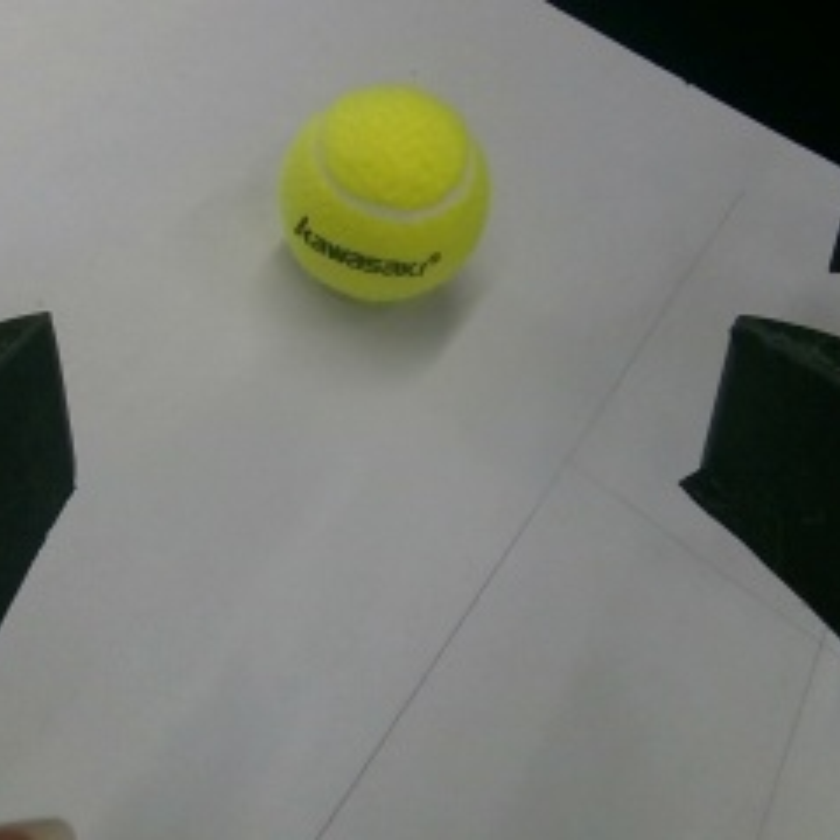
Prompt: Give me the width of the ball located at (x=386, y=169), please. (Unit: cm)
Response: It's about 6.3 cm across.

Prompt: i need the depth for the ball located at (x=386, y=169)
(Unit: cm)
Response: 21.6 cm or so.

